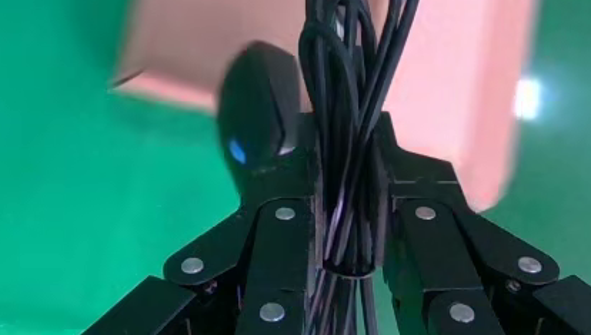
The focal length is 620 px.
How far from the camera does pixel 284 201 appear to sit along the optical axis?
118 millimetres

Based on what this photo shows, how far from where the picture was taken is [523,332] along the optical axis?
0.325 feet

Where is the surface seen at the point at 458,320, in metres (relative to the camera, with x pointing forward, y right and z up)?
(0.089, 0.023, -0.021)

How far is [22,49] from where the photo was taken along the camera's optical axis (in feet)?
1.296

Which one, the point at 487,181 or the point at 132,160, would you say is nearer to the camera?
the point at 132,160

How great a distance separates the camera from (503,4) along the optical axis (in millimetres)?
594

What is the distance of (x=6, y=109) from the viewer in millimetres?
393

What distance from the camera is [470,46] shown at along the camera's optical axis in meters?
0.572

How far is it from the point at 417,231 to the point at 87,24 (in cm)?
35.9

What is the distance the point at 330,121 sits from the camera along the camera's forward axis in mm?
145

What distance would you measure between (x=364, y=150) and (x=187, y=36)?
32.8cm

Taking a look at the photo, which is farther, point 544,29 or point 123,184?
point 544,29

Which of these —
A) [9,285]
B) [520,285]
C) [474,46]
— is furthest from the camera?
[474,46]

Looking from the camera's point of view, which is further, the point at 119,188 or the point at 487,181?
the point at 487,181

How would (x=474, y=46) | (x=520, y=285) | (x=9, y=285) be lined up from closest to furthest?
1. (x=520, y=285)
2. (x=9, y=285)
3. (x=474, y=46)

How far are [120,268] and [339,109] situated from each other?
1.075 feet

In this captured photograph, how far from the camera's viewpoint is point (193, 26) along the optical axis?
0.446 metres

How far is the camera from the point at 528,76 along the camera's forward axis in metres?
0.617

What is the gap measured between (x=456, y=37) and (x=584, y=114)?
0.675 feet

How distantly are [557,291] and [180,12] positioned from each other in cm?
38.8

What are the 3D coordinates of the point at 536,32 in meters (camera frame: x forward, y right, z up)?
(0.619, 0.244, 0.138)

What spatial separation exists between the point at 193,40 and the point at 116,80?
0.206 ft

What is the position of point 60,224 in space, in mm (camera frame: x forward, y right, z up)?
(413, -154, -37)
